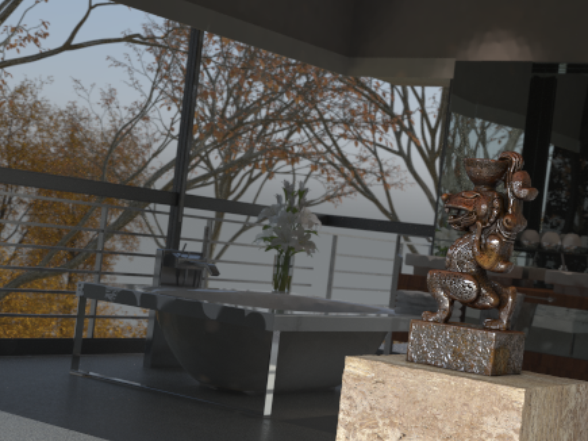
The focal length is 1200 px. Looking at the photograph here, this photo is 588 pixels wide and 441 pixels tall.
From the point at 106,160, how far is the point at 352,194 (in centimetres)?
119

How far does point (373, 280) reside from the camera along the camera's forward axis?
4076 millimetres

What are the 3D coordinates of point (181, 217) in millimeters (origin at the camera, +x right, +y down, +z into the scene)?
(-430, -13, 4578)

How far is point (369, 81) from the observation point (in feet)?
13.6

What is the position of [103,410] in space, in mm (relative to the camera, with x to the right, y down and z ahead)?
(-757, 754, 4736)

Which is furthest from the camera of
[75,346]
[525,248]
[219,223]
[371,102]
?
[75,346]

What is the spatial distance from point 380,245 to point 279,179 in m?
0.49

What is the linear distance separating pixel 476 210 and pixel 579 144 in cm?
176

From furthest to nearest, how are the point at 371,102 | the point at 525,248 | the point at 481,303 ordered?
1. the point at 371,102
2. the point at 525,248
3. the point at 481,303

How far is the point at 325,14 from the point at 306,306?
1039 mm

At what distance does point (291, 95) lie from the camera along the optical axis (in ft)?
14.2

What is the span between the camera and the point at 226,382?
173 inches

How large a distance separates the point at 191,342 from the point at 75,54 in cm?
135

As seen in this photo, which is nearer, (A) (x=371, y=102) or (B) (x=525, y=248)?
(B) (x=525, y=248)

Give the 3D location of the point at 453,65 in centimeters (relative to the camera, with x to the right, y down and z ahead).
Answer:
(52, -51, 396)

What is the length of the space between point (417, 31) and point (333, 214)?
687 mm

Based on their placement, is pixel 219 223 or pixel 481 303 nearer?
pixel 481 303

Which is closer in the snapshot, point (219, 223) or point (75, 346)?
point (219, 223)

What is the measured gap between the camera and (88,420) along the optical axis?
4.78m

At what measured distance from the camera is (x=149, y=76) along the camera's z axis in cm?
473

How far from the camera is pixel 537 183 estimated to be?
3.77 m

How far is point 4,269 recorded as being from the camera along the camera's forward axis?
5.12m

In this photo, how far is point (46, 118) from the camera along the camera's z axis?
16.6 ft
